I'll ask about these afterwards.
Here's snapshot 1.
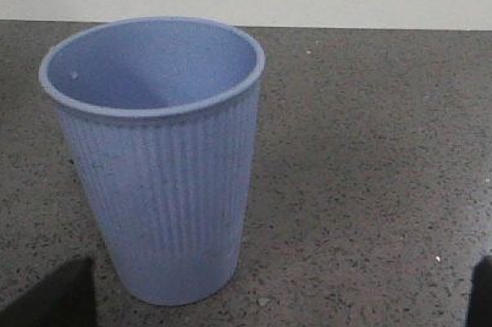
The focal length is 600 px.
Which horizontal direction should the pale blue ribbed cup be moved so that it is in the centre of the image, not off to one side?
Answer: Right.
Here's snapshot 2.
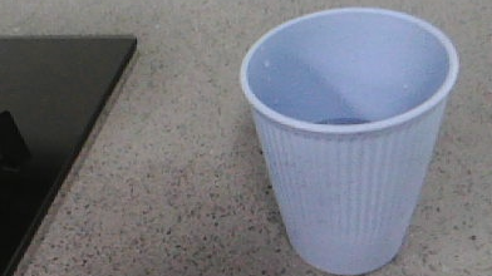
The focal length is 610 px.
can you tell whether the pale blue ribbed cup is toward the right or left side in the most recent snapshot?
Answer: Right.
